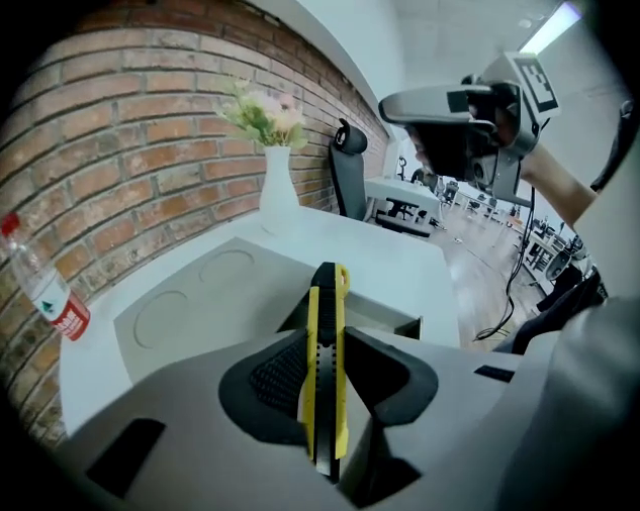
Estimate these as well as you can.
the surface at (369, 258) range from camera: 34 cm
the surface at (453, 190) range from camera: 387 cm
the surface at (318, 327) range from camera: 10 cm
